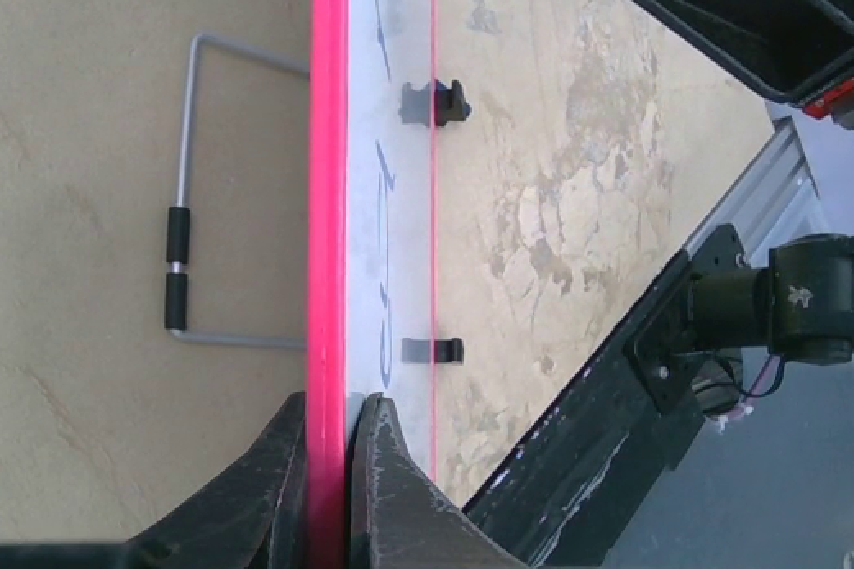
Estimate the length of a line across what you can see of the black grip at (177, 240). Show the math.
Real size ≈ 2.7 cm
Endpoints: (177, 261), (179, 207)
Size in the image = √((179 − 177)² + (261 − 207)²) = 54 px
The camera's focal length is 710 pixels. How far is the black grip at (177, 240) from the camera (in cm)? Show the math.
Distance from the camera = focal length × real size ÷ size in the image = 710 × 2.7 ÷ 54 = 35.5 cm
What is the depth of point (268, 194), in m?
0.38
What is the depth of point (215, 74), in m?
0.37
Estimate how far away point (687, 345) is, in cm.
57.7
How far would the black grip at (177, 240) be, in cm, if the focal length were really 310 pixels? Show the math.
Distance from the camera = focal length × real size ÷ size in the image = 310 × 2.7 ÷ 54 = 15.5 cm
